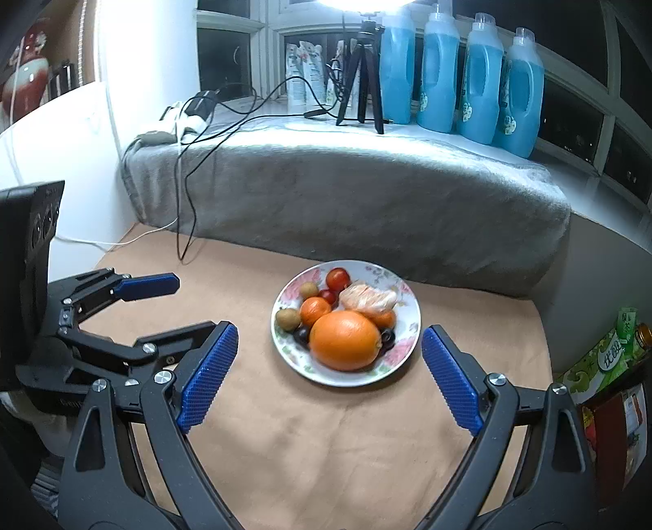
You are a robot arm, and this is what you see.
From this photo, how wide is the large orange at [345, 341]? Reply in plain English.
Side to side, the width of the large orange at [345, 341] is about 0.072 m.
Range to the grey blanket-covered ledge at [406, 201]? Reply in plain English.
From where the picture was taken, the grey blanket-covered ledge at [406, 201] is about 0.292 m away.
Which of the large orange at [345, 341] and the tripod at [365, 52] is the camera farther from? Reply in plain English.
Looking at the large orange at [345, 341] and the tripod at [365, 52], the one further back is the tripod.
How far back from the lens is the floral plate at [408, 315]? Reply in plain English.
The range from the camera to the floral plate at [408, 315] is 0.285 m.
